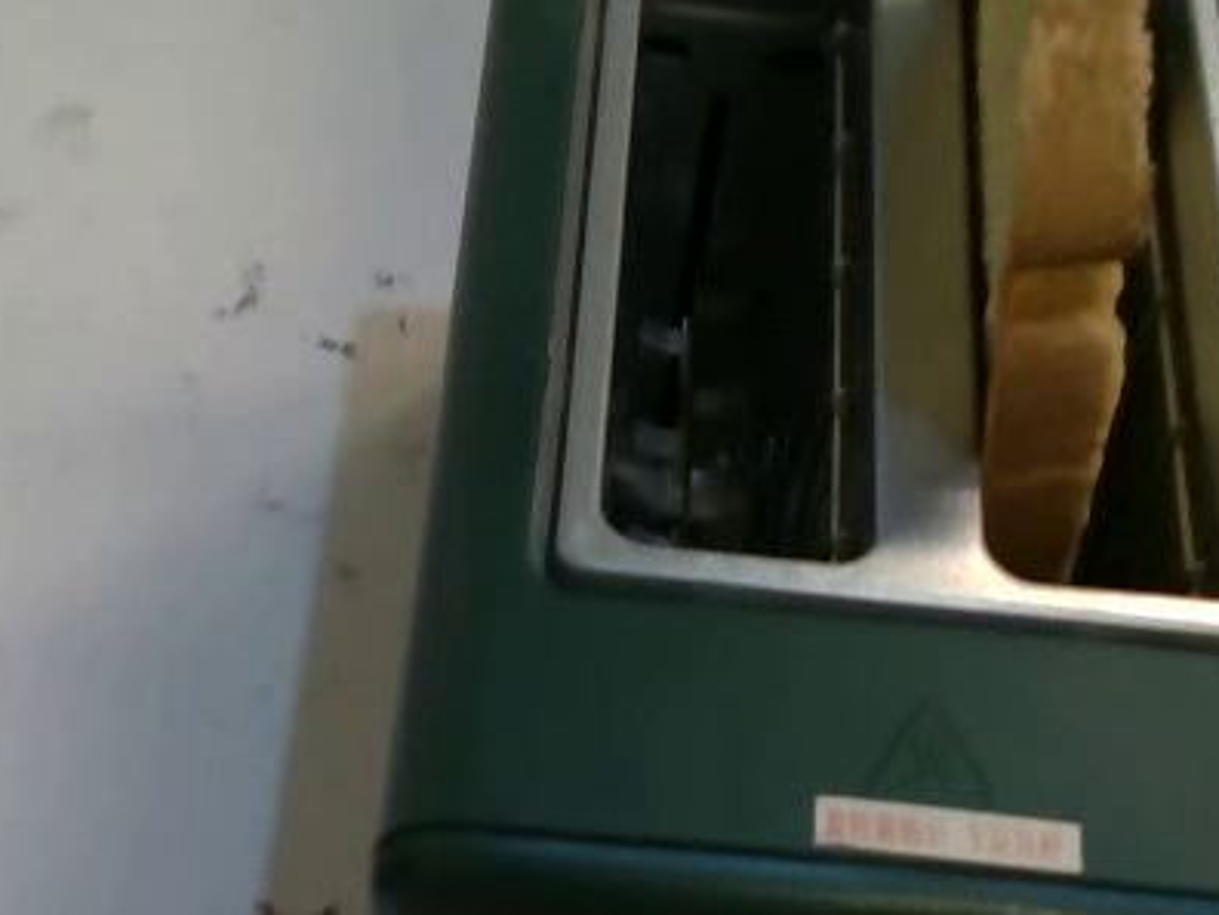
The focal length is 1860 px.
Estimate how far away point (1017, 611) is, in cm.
22.6
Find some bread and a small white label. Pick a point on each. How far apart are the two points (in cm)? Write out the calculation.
Bread: at (1063, 56), depth ≈ 20.9 cm
Small white label: at (885, 827), depth ≈ 21.2 cm
Gap across the image ≈ 8.8 cm
Depth gap = 21.2 - 20.9 = 0.3 cm
Distance = √(gap across the image² + depth gap²) = √(8.8² + 0.3²) = 8.8 cm
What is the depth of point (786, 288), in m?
0.36
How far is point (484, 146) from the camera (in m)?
0.27
